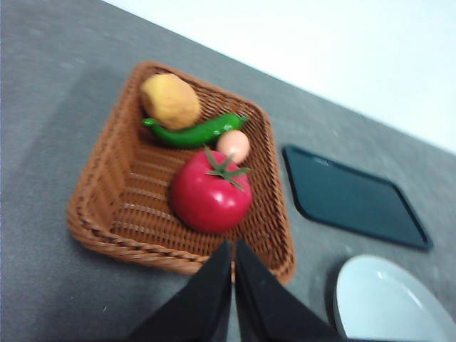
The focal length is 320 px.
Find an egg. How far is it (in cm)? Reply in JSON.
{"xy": [233, 142], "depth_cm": 41.4}
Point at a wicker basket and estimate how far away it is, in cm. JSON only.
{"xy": [121, 217], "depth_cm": 31.0}
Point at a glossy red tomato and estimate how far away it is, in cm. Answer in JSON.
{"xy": [206, 201], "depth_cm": 29.3}
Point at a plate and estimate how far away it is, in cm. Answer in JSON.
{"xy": [382, 303], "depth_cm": 39.8}
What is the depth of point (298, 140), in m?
0.604
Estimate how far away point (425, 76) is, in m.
0.808
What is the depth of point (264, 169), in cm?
39.3
